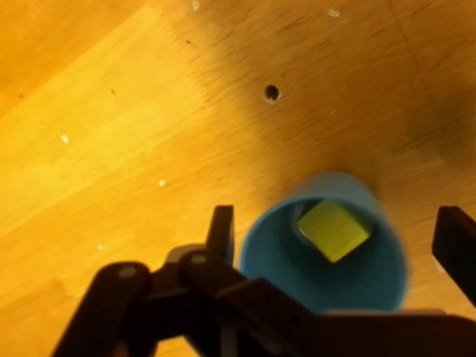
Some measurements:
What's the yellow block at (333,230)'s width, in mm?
36 mm.
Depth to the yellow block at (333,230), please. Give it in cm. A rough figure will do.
25 cm.
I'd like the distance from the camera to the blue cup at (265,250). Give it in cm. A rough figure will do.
25 cm.
